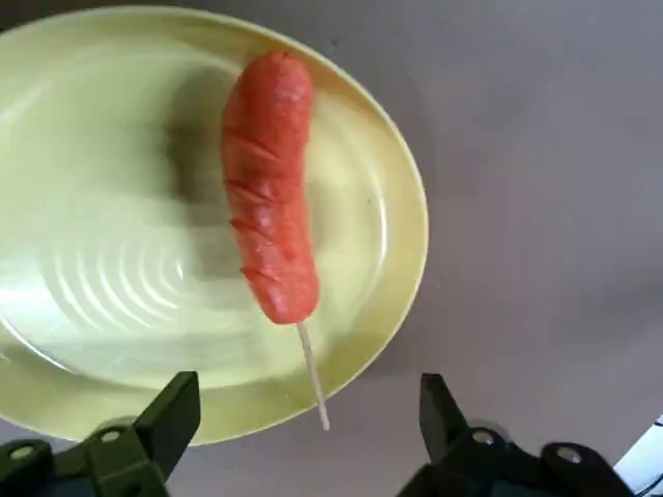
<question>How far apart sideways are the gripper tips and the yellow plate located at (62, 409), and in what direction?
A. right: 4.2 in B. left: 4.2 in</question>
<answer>B.</answer>
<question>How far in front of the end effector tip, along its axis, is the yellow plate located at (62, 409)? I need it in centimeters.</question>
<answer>1.0 cm</answer>
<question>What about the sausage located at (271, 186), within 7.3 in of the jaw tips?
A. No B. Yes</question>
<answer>B.</answer>
